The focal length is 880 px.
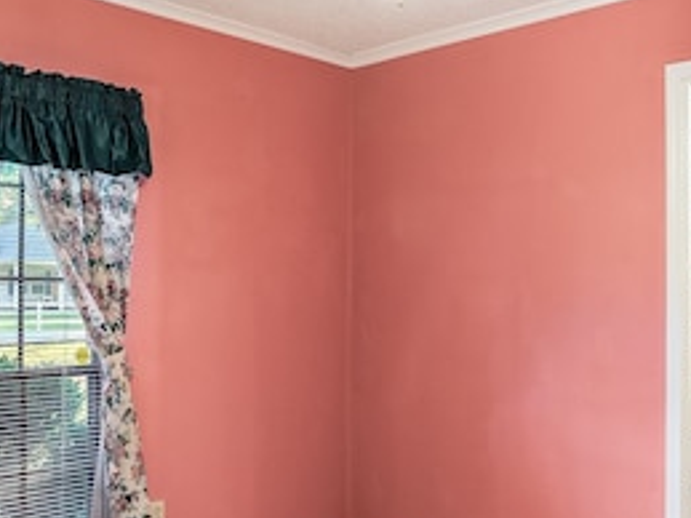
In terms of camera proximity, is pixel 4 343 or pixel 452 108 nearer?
pixel 4 343

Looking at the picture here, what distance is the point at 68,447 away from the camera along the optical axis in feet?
11.3

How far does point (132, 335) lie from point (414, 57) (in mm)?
1803

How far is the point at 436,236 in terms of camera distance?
404 centimetres

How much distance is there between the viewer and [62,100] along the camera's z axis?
11.0 ft

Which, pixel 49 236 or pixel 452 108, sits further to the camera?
pixel 452 108

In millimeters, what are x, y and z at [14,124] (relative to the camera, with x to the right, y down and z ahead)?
(-1135, -459, 3207)

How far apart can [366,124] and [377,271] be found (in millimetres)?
725

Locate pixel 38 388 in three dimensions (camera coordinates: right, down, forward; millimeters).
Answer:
(-1125, 486, 3355)

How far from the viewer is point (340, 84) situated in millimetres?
4419

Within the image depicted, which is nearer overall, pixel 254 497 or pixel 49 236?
pixel 49 236

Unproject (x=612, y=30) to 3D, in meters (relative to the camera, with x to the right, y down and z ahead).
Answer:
(1.05, -0.89, 3.43)

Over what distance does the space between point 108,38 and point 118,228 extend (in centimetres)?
74

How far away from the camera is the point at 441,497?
396 cm

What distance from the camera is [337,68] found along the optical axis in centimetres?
440

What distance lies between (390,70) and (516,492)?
2.05 meters

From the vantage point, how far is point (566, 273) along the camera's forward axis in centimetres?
355

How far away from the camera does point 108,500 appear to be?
133 inches

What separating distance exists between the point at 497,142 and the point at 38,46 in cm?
185

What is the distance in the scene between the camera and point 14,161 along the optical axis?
3.22 metres

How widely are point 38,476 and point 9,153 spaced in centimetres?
118
